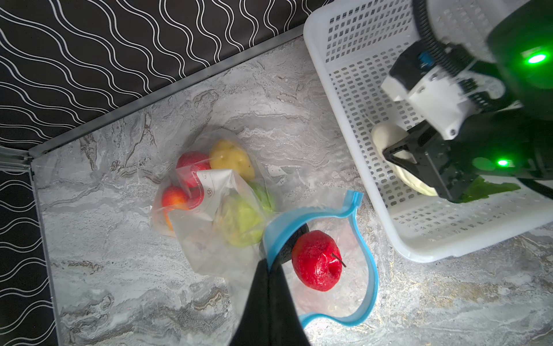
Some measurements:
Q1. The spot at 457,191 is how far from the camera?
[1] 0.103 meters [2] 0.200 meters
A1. [2] 0.200 meters

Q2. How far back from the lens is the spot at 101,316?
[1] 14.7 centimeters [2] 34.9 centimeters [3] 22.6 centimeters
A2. [2] 34.9 centimeters

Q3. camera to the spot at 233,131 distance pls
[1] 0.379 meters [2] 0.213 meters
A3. [1] 0.379 meters

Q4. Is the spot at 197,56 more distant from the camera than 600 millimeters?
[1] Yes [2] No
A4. [2] No

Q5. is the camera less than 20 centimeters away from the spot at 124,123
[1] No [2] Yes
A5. [1] No

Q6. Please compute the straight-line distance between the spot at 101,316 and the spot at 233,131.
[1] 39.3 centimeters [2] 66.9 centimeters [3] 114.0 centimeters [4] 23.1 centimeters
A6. [1] 39.3 centimeters

